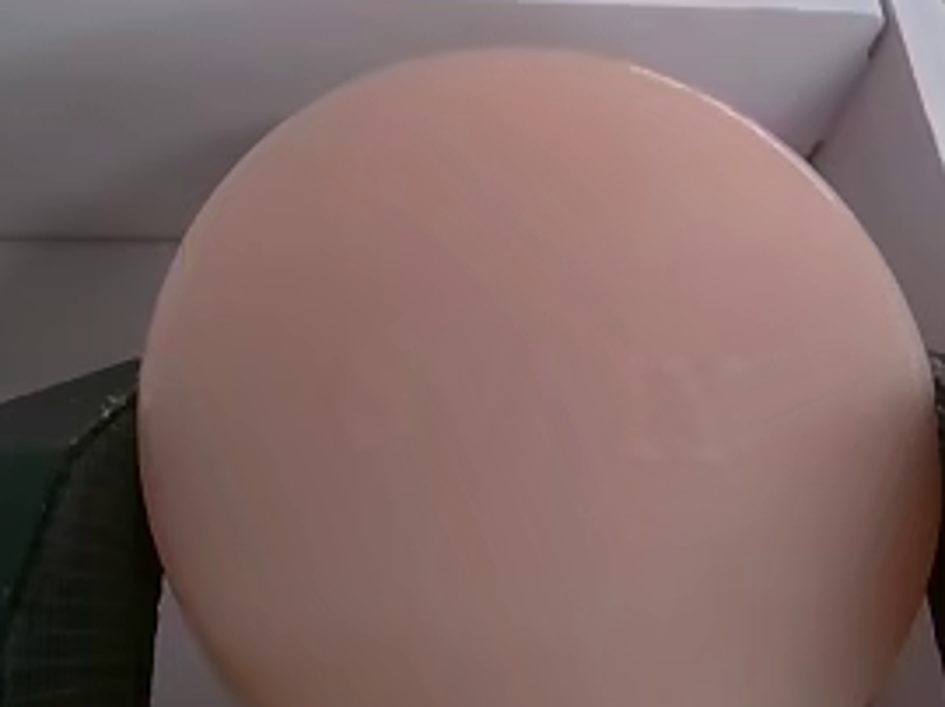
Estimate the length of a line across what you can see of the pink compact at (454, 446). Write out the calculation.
Real size ~ 5.3 cm
Edges: (141, 446), (932, 446)
Size in pixels = 932 - 141 = 791 px
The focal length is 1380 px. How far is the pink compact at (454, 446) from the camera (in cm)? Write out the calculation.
Depth = focal length * real size / size in pixels = 1380 * 5.3 / 791 = 9.2 cm
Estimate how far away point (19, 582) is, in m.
0.070
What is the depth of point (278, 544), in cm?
8.5
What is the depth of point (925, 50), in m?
0.120
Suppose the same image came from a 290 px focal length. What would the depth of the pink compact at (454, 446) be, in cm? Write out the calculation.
Depth = focal length * real size / size in pixels = 290 * 5.3 / 791 = 1.9 cm
